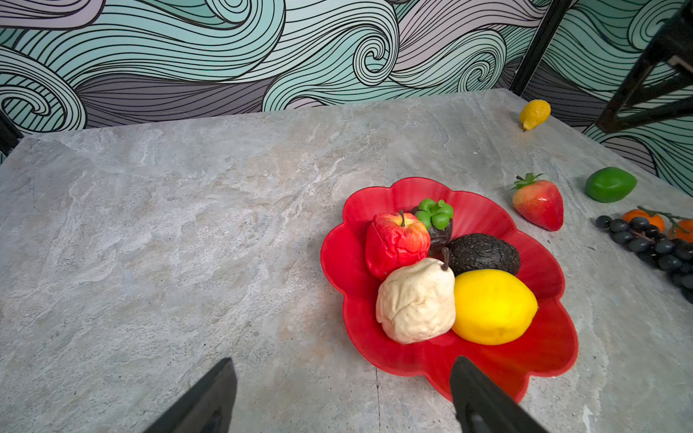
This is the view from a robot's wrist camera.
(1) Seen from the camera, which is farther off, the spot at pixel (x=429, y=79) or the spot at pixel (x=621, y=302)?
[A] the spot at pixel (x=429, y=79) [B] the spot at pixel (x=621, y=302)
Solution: A
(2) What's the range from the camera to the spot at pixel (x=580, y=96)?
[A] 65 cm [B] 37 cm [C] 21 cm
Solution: A
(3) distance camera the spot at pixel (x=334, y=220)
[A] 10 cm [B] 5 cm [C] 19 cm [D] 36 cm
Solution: D
